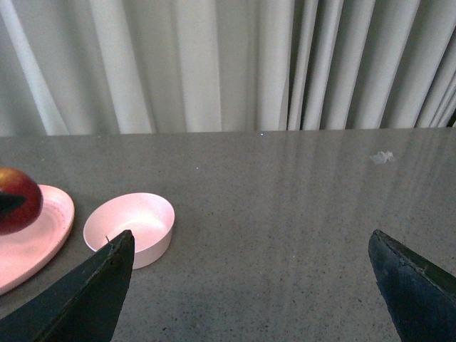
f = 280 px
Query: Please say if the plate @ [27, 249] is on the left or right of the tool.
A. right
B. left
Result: B
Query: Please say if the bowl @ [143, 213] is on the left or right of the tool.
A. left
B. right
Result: A
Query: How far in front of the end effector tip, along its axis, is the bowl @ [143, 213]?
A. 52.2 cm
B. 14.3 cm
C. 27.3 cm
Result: C
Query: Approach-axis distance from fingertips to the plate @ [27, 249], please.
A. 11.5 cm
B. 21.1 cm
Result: B
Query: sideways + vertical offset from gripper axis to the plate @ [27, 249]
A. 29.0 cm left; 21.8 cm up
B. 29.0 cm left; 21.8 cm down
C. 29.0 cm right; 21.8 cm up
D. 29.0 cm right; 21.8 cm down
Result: B
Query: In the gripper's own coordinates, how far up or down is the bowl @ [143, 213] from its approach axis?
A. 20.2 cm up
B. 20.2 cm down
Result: B
